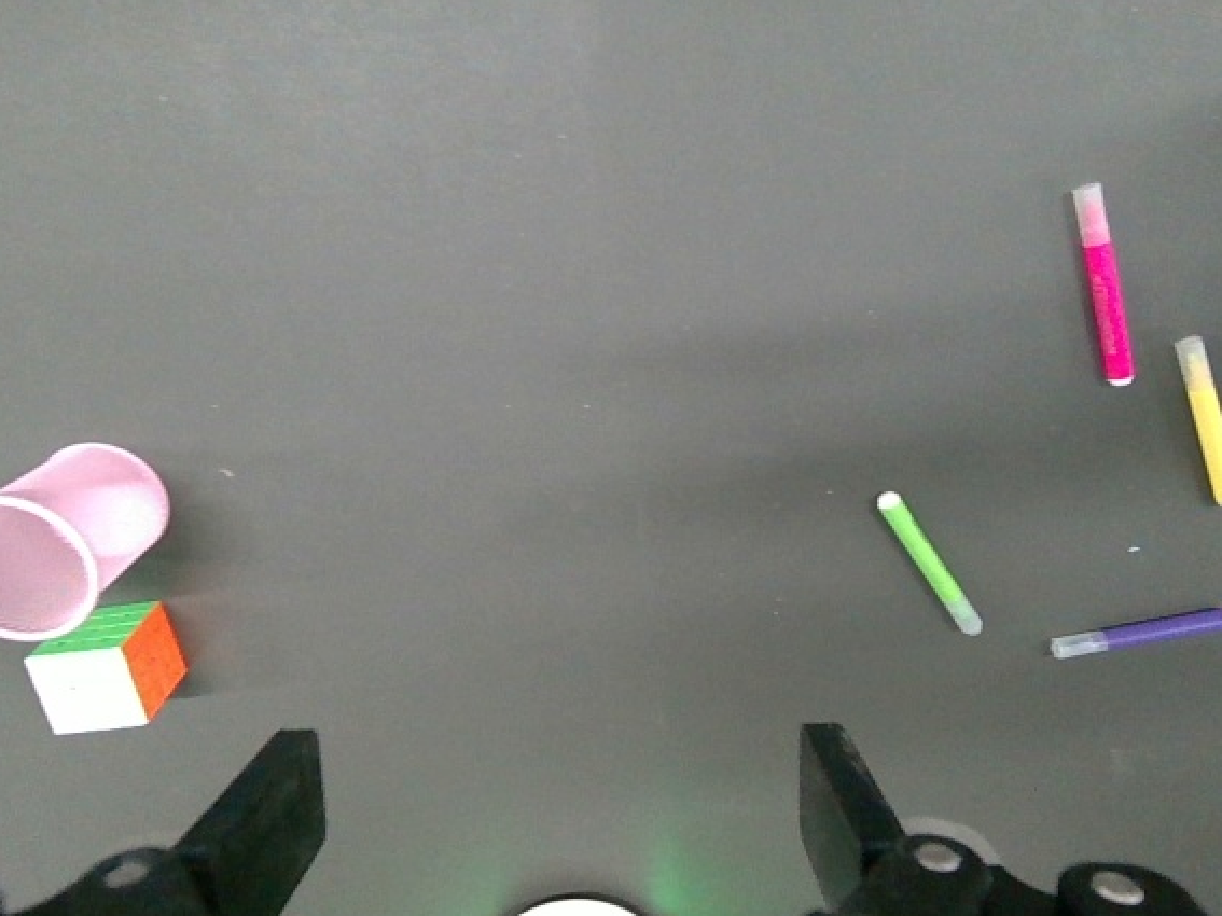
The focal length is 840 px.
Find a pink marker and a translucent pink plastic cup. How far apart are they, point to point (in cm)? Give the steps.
Pink marker: pixel (1106, 289), depth ~ 51.8 cm
Translucent pink plastic cup: pixel (22, 559), depth ~ 48.7 cm
Gap across the image ~ 67.7 cm
Depth gap = 51.8 - 48.7 = 3.1 cm
Distance = sqrt(gap across the image**2 + depth gap**2) = sqrt(67.7**2 + 3.1**2) = 67.8 cm
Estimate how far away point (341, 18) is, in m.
0.452
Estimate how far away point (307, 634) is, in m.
0.589
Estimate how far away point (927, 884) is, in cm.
10.0
